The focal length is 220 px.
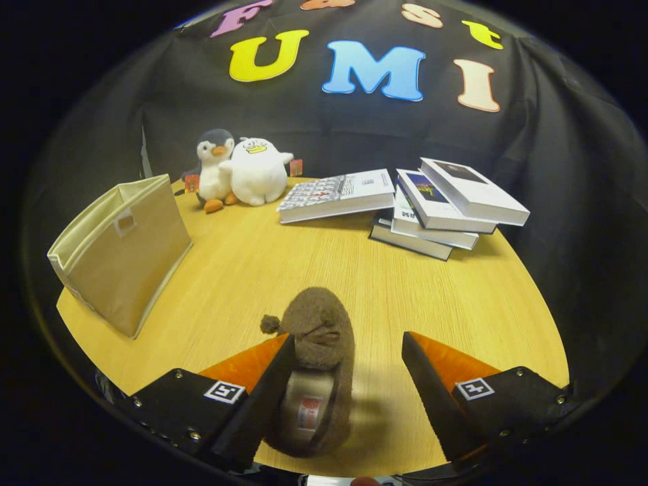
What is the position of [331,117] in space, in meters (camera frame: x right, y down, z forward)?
(0.011, -0.505, 0.663)

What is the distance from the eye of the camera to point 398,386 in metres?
0.191

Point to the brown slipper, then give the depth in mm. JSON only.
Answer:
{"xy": [317, 364], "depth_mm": 173}

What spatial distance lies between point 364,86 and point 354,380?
878 mm

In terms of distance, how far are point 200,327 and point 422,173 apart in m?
0.591

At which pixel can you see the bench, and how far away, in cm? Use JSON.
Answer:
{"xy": [423, 297], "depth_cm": 29.4}

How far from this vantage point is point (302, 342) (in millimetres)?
184

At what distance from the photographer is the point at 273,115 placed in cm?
67.2

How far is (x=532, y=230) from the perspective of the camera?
467 mm

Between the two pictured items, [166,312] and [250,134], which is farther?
[250,134]

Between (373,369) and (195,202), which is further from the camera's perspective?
(195,202)

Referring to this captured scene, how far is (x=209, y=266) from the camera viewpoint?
0.372m

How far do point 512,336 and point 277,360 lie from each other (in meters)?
0.330

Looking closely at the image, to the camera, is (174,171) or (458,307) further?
(174,171)

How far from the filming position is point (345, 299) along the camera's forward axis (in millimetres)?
304

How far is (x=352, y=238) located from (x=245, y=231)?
8.89 inches

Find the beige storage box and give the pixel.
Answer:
(123,254)

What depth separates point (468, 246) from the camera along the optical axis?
0.341m

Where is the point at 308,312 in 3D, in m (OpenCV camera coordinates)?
(-0.017, 0.080, 0.214)

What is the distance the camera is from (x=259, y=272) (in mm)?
357
